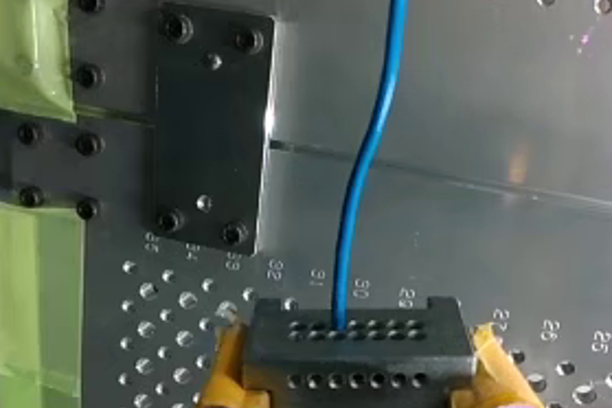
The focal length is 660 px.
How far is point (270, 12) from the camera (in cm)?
26.0
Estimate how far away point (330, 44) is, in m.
0.259
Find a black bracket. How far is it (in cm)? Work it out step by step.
Position in the image: (213, 44)
Edges: (201, 244), (216, 9)
Apparent span = √((216 - 201)² + (244 - 9)²) = 235 px
True span ≈ 9.7 cm
Distance from the camera = focal length × true span / apparent span = 660 × 9.7 / 235 = 27.2 cm
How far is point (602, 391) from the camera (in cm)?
27.5
